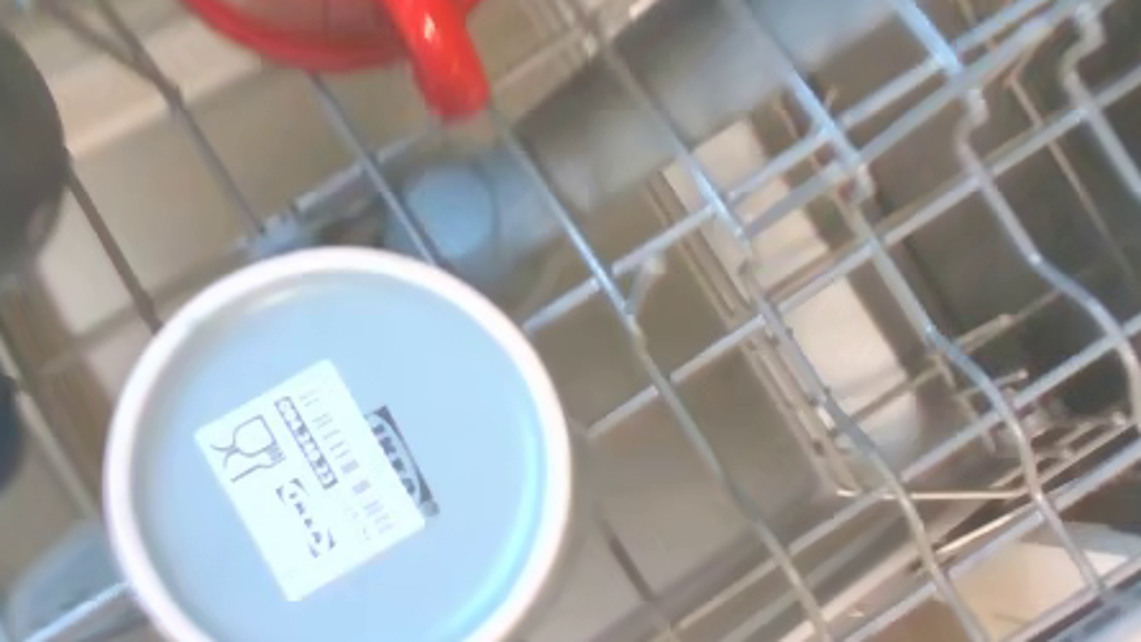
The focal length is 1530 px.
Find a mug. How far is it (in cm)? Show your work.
Location: (336, 471)
Edge pixels: (132, 378), (553, 584)
Span in the image = sqrt((553 - 132)**2 + (584 - 378)**2) = 469 px
Physical span ~ 7.6 cm
Depth = focal length * physical span / span in the image = 1530 * 7.6 / 469 = 24.8 cm
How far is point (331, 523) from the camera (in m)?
0.253
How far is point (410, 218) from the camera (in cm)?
36.7
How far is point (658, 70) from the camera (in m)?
0.374
